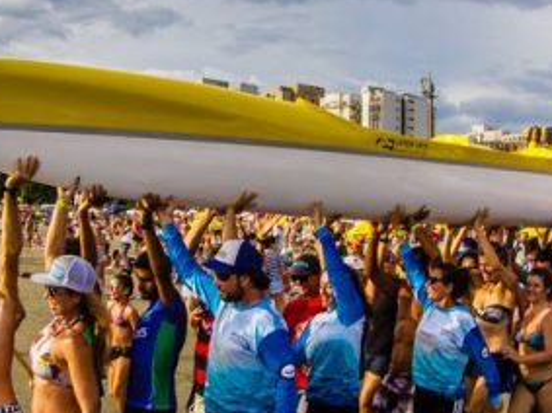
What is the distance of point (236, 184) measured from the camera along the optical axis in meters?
6.08

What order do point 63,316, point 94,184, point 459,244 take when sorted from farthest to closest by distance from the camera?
point 459,244, point 94,184, point 63,316

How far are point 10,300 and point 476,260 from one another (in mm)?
5112

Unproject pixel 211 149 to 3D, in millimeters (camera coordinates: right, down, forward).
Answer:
(-503, -455, 5959)

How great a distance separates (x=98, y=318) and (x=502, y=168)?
4970 millimetres

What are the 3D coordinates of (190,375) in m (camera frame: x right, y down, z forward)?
(-1.23, 2.46, 10.78)

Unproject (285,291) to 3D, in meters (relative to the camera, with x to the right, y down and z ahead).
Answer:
(0.11, 0.88, 7.62)

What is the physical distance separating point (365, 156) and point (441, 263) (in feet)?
5.28

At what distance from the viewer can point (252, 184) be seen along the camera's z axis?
6.11m

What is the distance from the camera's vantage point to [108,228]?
3419 cm

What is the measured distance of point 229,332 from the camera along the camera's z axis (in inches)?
165

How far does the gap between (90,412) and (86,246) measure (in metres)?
1.95

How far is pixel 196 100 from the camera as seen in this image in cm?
597

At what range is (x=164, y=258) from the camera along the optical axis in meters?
4.92

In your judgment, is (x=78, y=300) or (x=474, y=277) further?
(x=474, y=277)

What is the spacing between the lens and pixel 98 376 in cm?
428

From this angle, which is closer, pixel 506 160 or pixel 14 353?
pixel 14 353

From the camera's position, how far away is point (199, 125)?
5.92 m

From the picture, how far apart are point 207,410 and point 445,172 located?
3.91 metres

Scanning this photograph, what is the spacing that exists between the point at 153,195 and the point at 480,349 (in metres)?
2.74

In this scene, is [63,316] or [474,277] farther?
[474,277]

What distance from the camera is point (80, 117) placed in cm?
562

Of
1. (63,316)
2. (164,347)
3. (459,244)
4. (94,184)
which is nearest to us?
(63,316)
